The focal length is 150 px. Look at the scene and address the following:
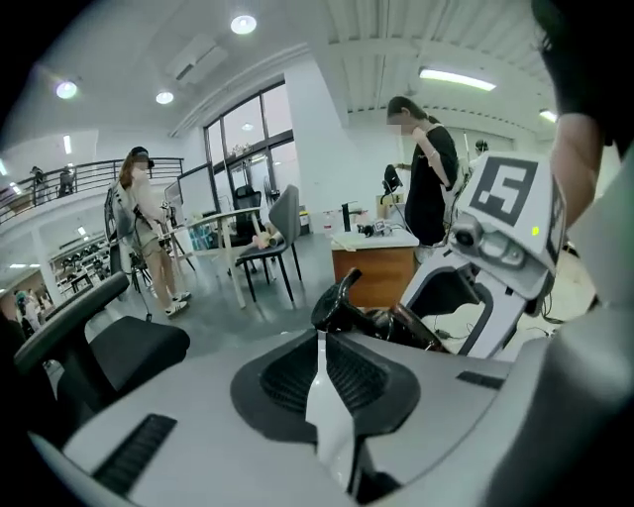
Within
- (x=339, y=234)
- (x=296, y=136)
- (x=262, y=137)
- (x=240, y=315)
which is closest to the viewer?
(x=339, y=234)

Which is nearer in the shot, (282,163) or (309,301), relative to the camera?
(309,301)

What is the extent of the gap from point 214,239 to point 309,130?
377.4 cm

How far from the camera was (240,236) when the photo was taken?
71.56 inches

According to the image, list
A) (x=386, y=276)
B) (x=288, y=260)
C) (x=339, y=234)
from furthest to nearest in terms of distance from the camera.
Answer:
(x=288, y=260)
(x=339, y=234)
(x=386, y=276)

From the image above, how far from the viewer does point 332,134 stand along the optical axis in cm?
277.9

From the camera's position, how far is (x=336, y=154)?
2939 mm

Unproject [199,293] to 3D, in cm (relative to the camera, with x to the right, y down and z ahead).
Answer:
(-133.4, 41.0, 138.3)

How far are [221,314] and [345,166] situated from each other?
3.414m

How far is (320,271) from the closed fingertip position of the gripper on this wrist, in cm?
146.3

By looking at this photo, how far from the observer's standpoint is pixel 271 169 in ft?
11.824

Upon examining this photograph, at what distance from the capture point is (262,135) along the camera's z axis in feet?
10.833

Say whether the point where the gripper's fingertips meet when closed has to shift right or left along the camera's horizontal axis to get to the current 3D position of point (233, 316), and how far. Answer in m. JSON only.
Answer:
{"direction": "left", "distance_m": 0.658}

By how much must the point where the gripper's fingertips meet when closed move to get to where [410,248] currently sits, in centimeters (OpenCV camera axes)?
(39.9, -9.3, 50.2)

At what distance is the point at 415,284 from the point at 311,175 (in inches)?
142.33

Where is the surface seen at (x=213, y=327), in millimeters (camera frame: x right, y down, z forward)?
(-760, 506, 884)

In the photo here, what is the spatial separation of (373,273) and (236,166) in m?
4.967

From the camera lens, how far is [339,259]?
727mm

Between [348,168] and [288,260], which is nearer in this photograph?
[288,260]

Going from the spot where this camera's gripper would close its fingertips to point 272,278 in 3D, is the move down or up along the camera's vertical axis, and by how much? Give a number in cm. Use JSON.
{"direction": "down", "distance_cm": 17.5}

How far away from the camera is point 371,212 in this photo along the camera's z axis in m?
3.198

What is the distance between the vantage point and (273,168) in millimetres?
3610

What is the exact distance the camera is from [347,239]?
0.779m

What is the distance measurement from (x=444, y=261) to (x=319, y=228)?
3529mm

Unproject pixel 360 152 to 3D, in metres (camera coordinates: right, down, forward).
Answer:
(0.875, -2.279, 2.809)

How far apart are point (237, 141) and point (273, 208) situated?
464.9cm

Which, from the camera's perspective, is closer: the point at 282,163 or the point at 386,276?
the point at 386,276
